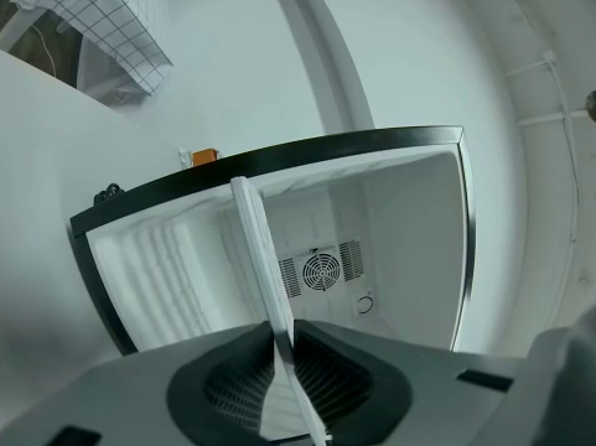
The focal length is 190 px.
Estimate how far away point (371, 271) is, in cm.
41.2
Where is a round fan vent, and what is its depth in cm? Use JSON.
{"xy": [322, 268], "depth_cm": 39.5}
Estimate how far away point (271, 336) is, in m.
0.100
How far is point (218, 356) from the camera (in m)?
0.067
